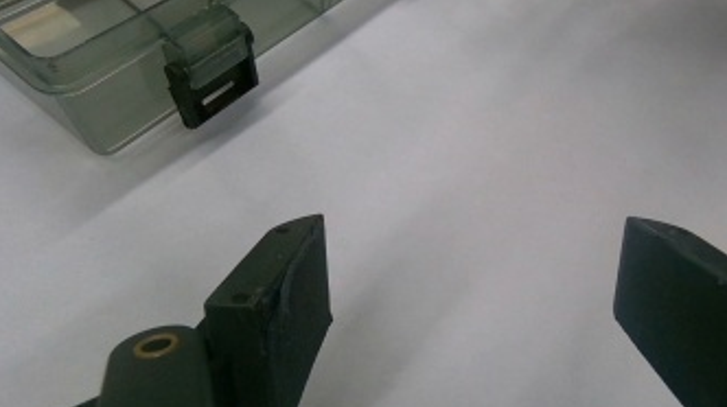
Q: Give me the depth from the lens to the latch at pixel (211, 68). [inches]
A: 5.2 inches
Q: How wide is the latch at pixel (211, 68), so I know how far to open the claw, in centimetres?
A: 2.8 centimetres
